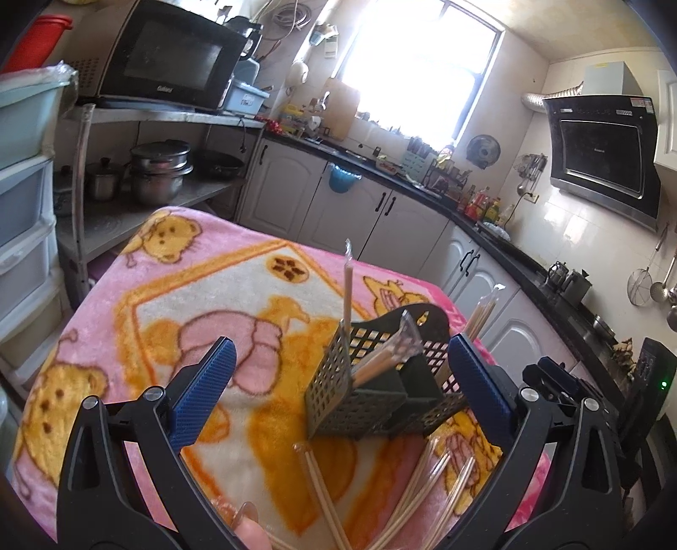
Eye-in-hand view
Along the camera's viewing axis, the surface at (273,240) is 59.6 cm out.
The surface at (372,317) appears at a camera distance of 49.6 cm.
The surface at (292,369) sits 31.9 cm from the camera.
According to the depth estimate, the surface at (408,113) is 179.4 cm from the camera.
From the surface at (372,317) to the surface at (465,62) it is 240.1 cm.
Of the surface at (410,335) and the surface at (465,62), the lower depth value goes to the surface at (410,335).
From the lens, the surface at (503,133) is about 166.0 cm away.
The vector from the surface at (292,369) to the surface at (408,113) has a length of 213.2 cm.
